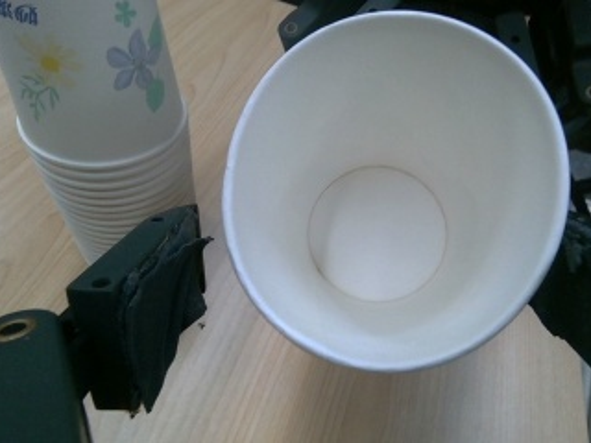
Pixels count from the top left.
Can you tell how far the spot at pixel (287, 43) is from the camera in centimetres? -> 14.9 centimetres
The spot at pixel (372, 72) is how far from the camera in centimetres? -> 8.7 centimetres
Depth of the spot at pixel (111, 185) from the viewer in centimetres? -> 18.6 centimetres
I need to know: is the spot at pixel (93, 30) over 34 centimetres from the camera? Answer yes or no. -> no
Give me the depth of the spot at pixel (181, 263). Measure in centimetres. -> 8.9 centimetres
